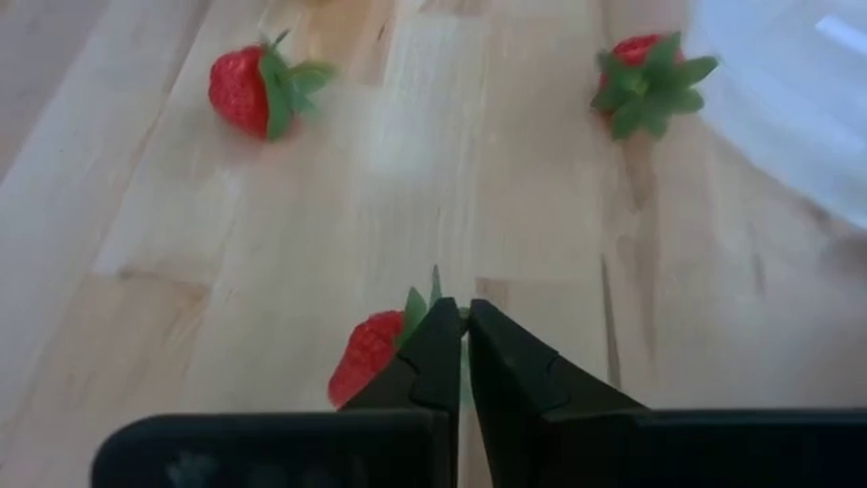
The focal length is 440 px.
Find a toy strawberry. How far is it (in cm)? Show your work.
Location: (645, 94)
Edge pixels: (653, 35), (657, 137)
Span in the image = sqrt((657 - 653)^2 + (137 - 35)^2) = 102 px
Real span ≈ 3.7 cm
Depth = focal length * real span / span in the image = 440 * 3.7 / 102 = 16.0 cm
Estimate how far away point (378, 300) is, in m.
0.145
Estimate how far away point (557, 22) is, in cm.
20.2
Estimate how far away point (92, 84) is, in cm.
18.1
